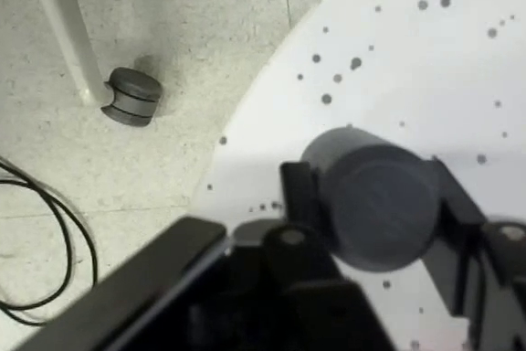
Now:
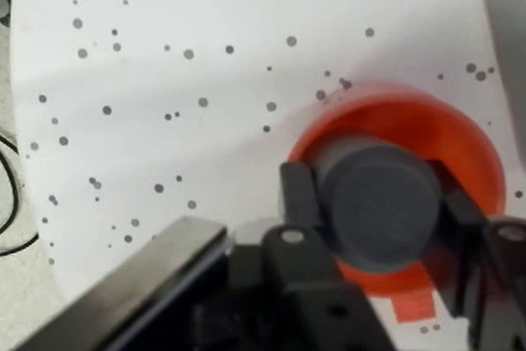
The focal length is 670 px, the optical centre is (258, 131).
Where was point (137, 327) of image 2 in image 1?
on the gripper
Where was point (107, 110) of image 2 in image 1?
hidden
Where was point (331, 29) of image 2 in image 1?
hidden
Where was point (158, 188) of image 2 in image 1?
out of view
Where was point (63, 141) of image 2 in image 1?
hidden
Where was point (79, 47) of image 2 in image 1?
hidden
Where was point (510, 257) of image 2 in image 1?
on the gripper
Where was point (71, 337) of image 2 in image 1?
on the gripper
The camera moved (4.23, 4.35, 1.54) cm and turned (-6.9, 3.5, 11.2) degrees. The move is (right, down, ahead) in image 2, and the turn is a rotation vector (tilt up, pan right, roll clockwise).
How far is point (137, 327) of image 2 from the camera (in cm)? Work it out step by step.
In image 1: it moves with the camera, so can't triangulate
Depth ≈ 9.9 cm
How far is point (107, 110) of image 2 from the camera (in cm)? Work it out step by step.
In image 1: hidden, so can't triangulate
Depth ≈ 21.3 cm
